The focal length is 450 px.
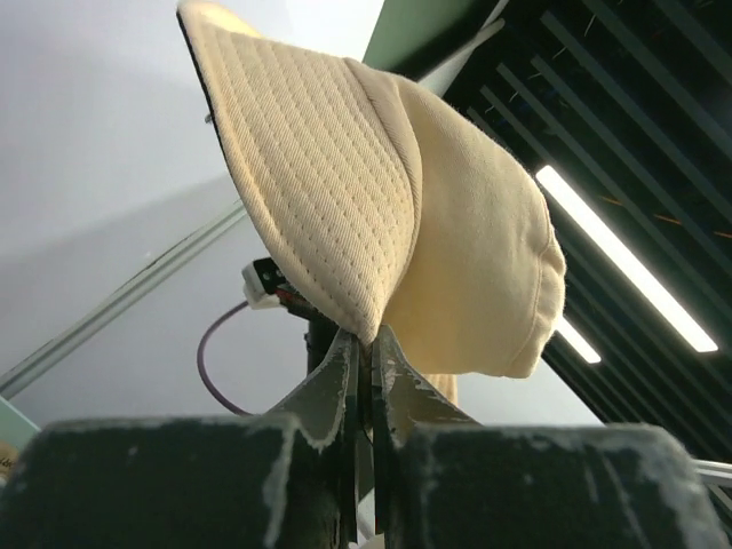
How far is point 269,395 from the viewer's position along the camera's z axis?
852 mm

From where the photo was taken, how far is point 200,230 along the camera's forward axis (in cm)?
86.4

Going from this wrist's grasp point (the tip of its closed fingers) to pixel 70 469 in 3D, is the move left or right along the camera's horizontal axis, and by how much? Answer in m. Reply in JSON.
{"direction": "left", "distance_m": 0.019}

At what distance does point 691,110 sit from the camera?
4.878 feet

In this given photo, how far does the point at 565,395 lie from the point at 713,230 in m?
1.184

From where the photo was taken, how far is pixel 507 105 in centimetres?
198.1

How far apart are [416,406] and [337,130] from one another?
94 mm

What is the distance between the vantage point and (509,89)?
194.2 cm

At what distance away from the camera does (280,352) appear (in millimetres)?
874

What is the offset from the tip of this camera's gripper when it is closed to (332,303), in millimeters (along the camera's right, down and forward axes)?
(-9, -10, -19)

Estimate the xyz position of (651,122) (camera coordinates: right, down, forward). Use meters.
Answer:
(1.002, -0.542, 1.589)

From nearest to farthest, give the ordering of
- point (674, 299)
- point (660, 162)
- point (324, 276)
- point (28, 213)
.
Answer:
point (324, 276) → point (28, 213) → point (660, 162) → point (674, 299)

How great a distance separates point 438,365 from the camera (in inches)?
7.55

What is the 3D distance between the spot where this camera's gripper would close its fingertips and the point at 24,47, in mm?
330

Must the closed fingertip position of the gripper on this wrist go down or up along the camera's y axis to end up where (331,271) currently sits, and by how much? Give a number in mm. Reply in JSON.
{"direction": "up", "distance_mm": 20}

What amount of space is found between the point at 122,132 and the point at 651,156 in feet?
6.033

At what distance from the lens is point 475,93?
6.760ft

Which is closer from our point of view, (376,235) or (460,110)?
(376,235)

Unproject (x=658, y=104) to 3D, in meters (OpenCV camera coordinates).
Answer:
(1.012, -0.599, 1.566)

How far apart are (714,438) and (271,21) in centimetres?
296.6

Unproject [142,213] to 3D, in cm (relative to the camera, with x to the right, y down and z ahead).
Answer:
(-32.3, -8.4, 62.1)

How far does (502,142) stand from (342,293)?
2192 mm

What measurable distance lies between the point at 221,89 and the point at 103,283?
0.716 metres

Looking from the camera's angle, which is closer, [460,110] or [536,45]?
[536,45]

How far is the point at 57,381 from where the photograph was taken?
765 mm

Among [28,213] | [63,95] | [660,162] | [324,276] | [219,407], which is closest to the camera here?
[324,276]

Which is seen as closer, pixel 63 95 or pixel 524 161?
pixel 63 95
